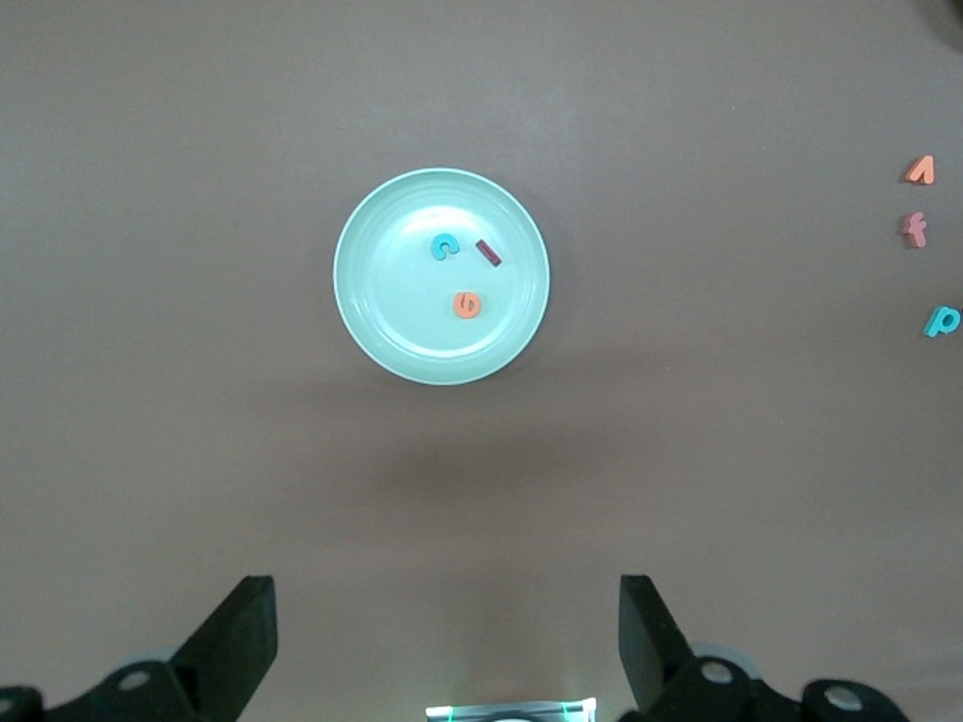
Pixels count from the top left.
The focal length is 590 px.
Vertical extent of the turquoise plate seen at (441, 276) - 0.020 m
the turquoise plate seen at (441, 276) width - 0.196 m
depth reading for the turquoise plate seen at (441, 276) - 0.549 m
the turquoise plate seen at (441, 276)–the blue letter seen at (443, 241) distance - 0.032 m
